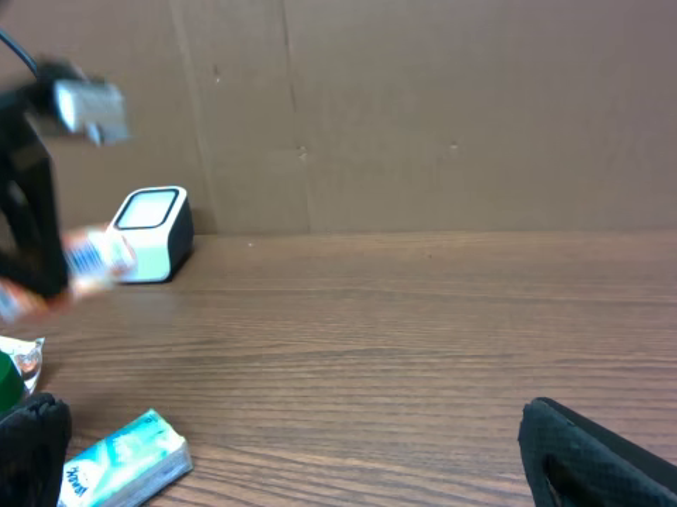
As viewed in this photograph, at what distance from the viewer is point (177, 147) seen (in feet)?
2.093

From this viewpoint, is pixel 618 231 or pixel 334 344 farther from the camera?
pixel 618 231

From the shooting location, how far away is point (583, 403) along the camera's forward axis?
33.6 centimetres

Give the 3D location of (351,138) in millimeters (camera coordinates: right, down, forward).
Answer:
(16, -148, 590)

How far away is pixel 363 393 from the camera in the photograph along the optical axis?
0.360 m

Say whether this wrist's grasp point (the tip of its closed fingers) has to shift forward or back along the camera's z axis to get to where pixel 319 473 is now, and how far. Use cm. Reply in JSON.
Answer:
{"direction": "forward", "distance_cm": 20.1}

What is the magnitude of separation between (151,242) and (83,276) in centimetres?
29.1

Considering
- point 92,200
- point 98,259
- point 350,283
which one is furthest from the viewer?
point 92,200

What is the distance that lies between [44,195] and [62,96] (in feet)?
0.186

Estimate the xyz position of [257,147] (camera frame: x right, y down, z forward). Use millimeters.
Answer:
(-111, -145, 616)

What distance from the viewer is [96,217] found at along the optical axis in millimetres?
722

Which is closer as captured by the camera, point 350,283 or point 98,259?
point 98,259

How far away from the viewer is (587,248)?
544 mm

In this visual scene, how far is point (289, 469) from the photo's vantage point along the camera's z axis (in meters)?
0.300

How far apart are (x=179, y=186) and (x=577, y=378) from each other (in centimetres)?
55.2

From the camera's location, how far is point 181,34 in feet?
1.863

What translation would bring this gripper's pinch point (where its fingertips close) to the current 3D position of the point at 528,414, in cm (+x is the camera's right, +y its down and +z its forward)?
(4.6, -0.2, 0.0)

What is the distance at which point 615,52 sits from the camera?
50.3 centimetres

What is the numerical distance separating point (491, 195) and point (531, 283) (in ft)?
0.487

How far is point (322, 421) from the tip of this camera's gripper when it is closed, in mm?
257

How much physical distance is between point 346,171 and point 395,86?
122 millimetres

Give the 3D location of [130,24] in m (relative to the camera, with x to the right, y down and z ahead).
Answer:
(-0.272, -0.300, 0.574)

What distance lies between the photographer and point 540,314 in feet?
1.432

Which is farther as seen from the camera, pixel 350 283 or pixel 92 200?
pixel 92 200

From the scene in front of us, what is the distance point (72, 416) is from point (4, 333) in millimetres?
199

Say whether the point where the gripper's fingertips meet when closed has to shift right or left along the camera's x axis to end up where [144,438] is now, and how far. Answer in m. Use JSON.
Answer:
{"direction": "left", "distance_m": 0.120}

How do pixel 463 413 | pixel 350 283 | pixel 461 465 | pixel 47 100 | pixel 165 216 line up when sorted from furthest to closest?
pixel 165 216 > pixel 350 283 > pixel 463 413 > pixel 461 465 > pixel 47 100
